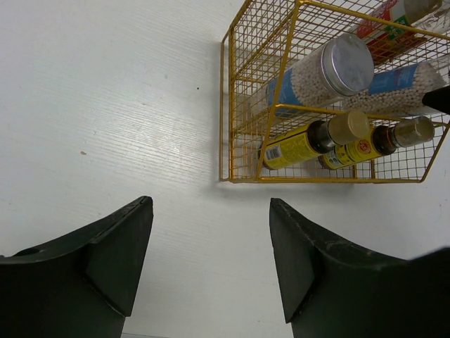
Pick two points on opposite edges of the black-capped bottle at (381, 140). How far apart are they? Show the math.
Physical size ~ 14.9 cm
Opposite edges: (320, 161), (432, 124)
Size in pixels = sqrt((432 - 320)**2 + (161 - 124)**2) = 118 px
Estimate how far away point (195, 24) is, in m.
0.41
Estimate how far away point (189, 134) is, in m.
0.40
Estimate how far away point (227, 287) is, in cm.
39.6
